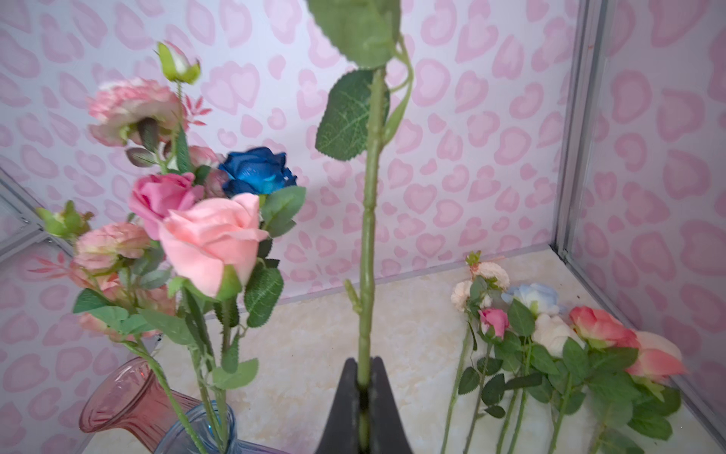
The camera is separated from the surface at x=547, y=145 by 50.5 cm.
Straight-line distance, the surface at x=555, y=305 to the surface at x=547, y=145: 28.7 cm.
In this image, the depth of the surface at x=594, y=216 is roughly 50.5 cm.
